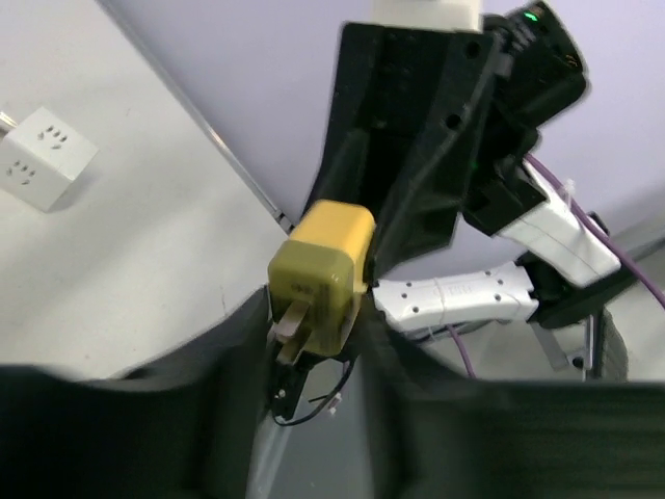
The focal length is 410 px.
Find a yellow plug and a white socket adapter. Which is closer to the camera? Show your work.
Yellow plug: pixel (317, 286), depth ~ 13.2 cm
White socket adapter: pixel (45, 155), depth ~ 34.8 cm
Compare the depths: 13.2 < 34.8
Answer: yellow plug
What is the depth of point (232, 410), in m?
0.090
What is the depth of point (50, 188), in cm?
36.4
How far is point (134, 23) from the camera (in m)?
0.676
